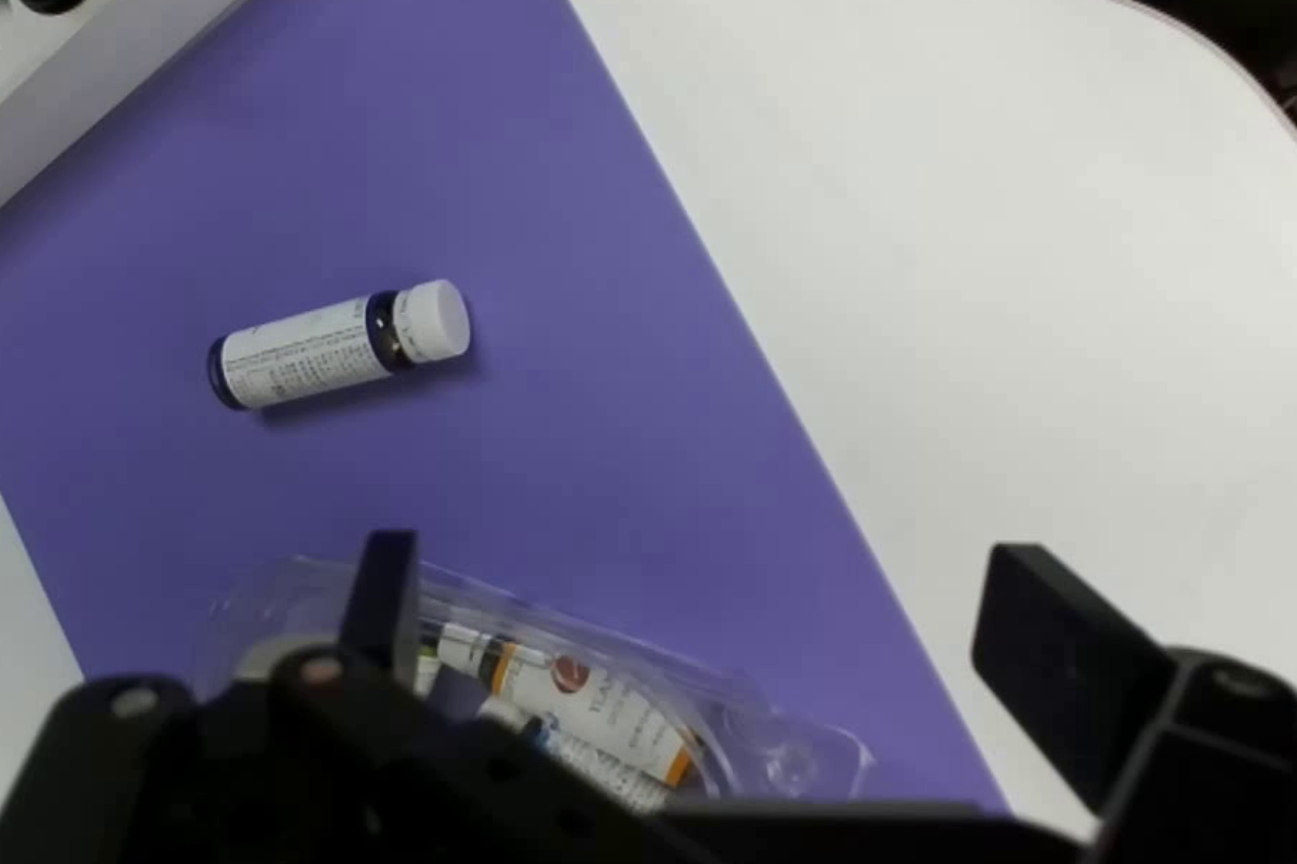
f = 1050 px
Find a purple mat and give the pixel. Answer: (504,193)
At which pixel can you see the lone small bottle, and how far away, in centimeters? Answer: (334,344), 29.5 centimeters
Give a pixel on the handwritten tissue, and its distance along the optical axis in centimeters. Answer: No handwritten tissue in view.
